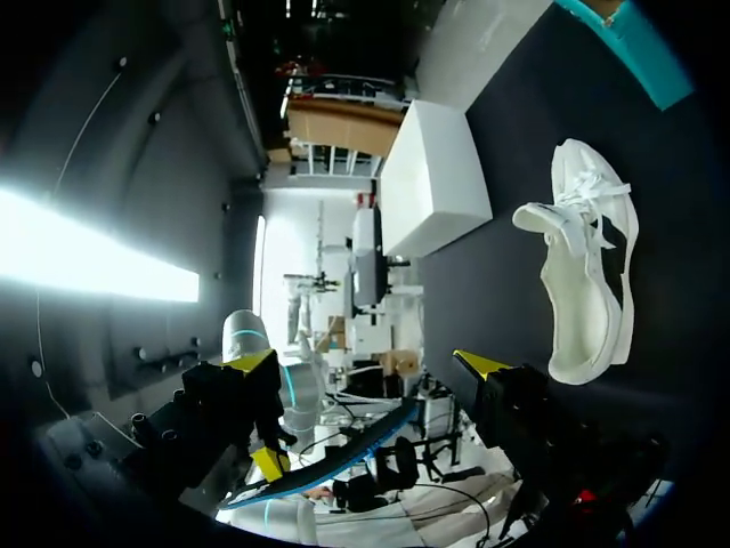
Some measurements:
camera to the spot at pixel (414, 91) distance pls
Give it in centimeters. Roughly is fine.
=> Estimated at 252 centimeters.
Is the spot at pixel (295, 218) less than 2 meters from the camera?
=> Nope
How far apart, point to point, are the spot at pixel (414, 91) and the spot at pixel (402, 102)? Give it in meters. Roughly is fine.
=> roughly 0.26 meters
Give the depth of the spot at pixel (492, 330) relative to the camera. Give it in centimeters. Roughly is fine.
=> Close to 43 centimeters.
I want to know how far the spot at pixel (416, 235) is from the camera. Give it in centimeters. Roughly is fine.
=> I'd estimate 55 centimeters.
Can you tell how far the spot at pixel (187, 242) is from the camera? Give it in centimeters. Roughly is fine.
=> Close to 308 centimeters.
